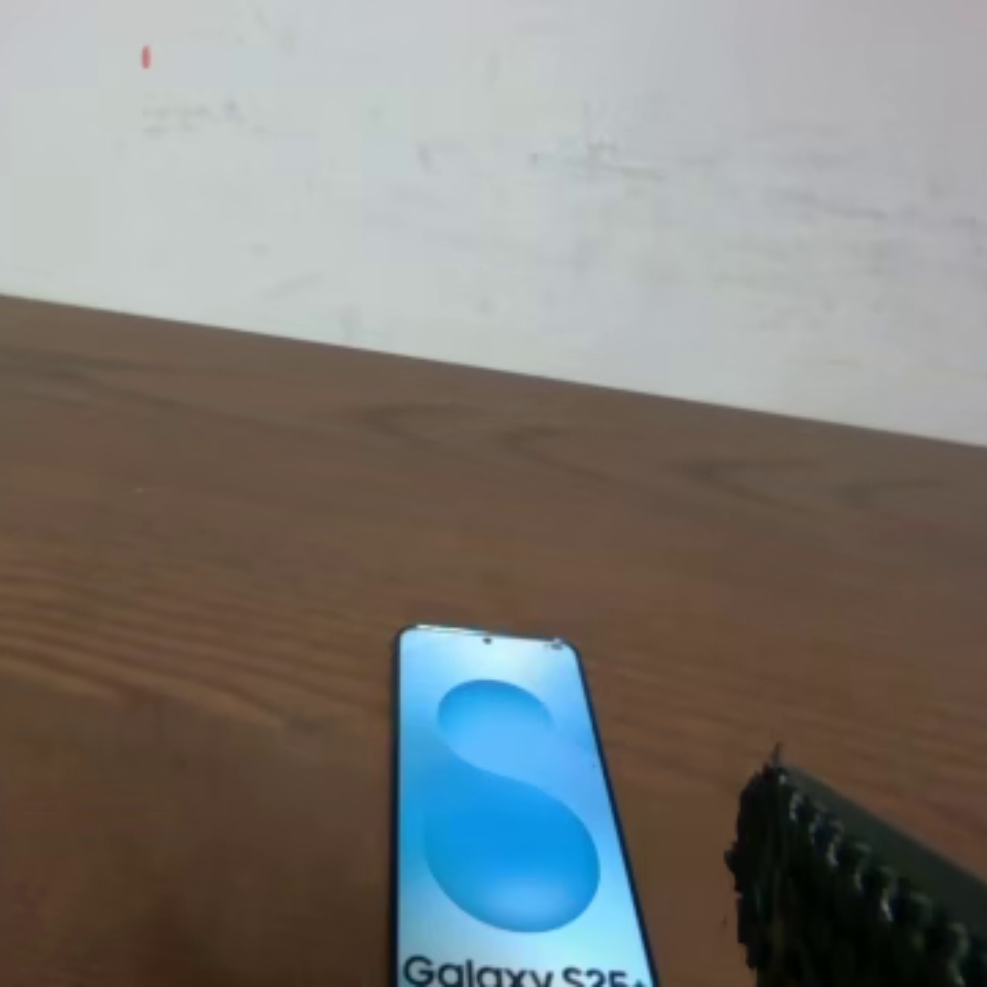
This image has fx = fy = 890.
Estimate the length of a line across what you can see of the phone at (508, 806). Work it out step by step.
Real span ≈ 7.4 cm
Edges: (396, 806), (612, 806)
Span in pixels = 612 − 396 = 216 px
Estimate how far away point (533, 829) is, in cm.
28.7
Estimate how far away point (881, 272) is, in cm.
56.2
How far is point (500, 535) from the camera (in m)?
0.445
